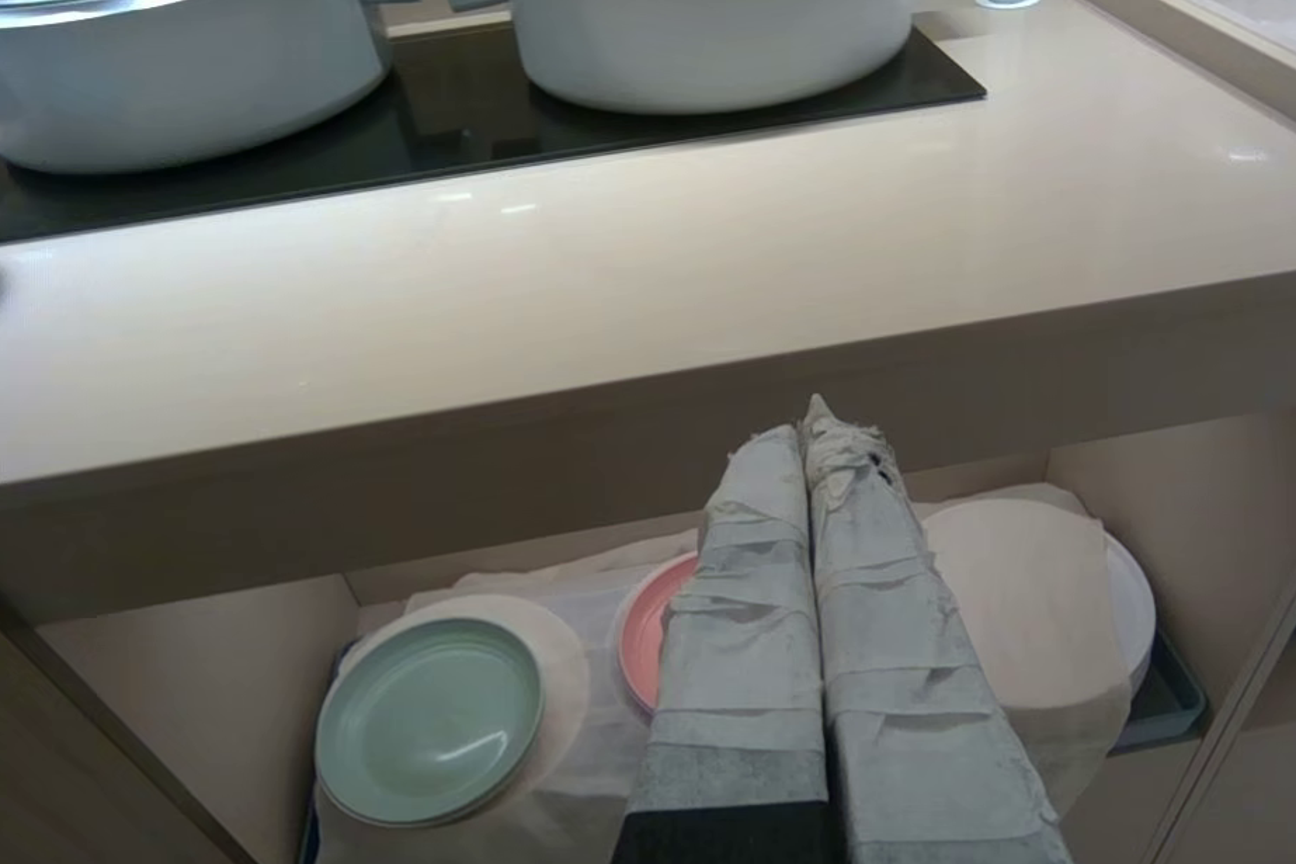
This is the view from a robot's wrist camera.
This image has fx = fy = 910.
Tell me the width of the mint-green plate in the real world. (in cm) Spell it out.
Nineteen centimetres

